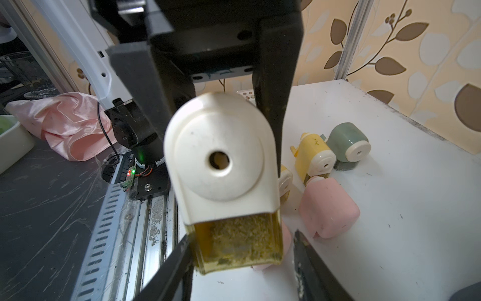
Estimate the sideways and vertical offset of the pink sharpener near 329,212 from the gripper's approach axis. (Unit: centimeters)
11.4 centimetres right, 8.8 centimetres down
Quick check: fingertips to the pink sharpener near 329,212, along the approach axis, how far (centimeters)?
10.7 centimetres
